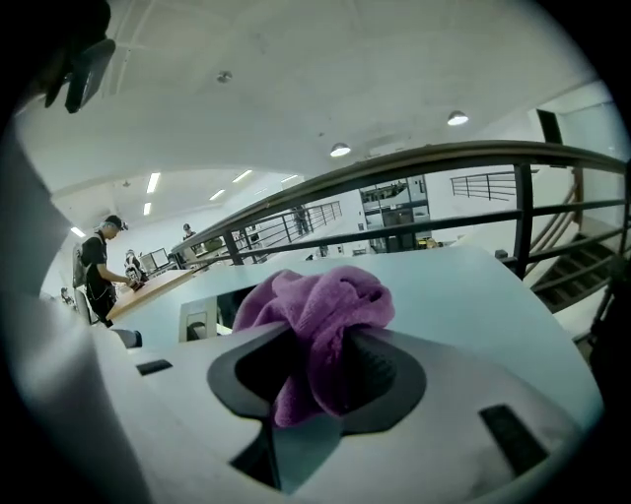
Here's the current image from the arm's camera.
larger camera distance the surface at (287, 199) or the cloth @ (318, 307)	The surface at (287, 199)
